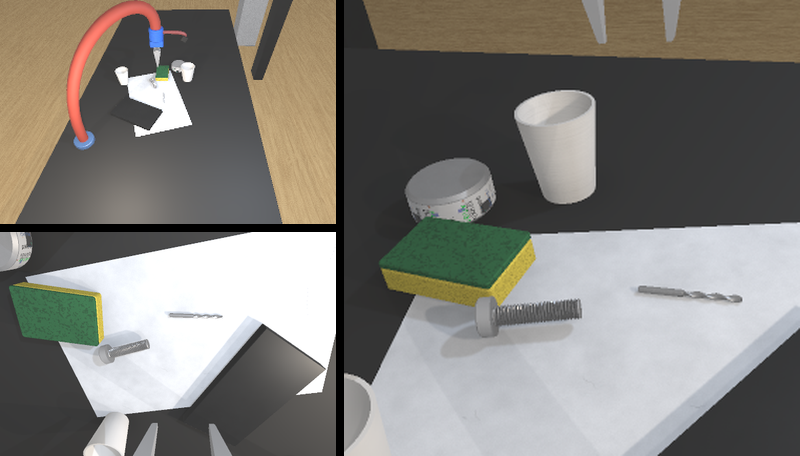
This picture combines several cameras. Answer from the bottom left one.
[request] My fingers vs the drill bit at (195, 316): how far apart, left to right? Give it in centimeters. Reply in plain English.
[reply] The horizontal offset in the image from the tool tip to the drill bit at (195, 316) is 1.6 centimeters right.
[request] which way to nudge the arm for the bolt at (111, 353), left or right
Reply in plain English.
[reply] Relative to my fingers, the bolt at (111, 353) is on my left.
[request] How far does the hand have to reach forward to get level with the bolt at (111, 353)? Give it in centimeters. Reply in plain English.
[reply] Moving straight along its axis, the tool tip reaches the level of the bolt at (111, 353) after 19.0 centimeters.
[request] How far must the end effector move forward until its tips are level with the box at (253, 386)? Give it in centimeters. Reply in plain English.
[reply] In the pointing direction, the distance still to close between the jaws and the box at (253, 386) is 19.2 centimeters.
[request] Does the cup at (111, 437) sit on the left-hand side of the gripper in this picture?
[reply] Yes.
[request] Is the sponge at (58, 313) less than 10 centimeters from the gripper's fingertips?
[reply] No.
